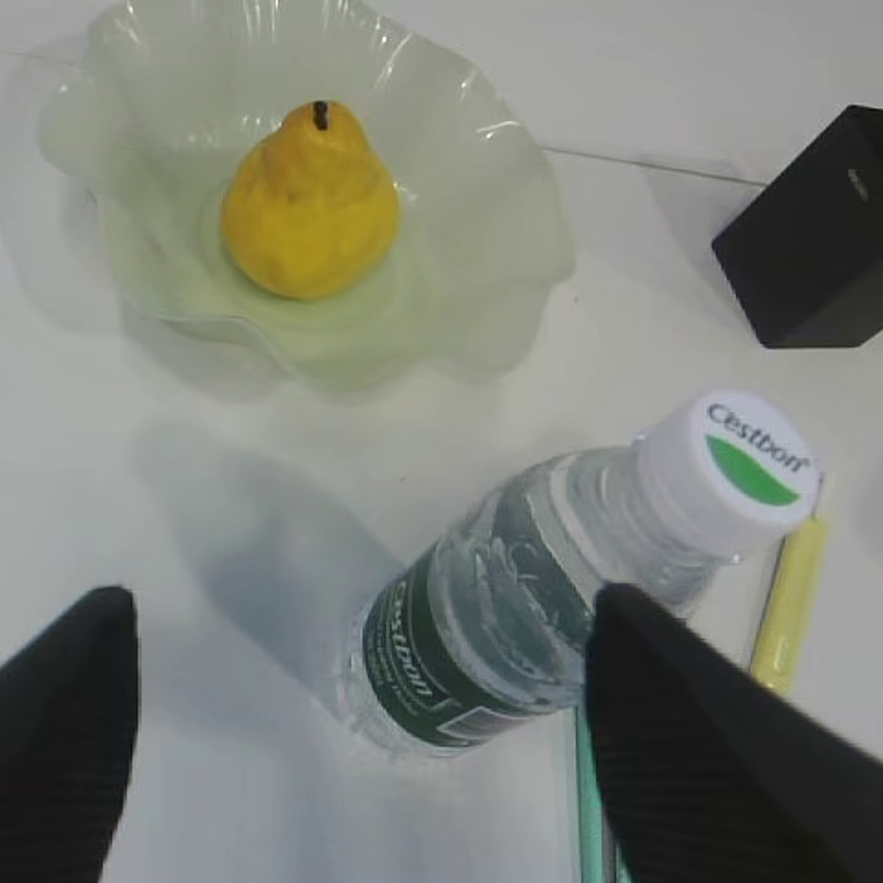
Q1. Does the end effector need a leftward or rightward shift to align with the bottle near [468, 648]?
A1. right

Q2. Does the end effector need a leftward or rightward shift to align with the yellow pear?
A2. left

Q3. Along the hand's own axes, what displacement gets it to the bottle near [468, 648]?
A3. 2.8 cm right, 7.1 cm down, 10.0 cm forward

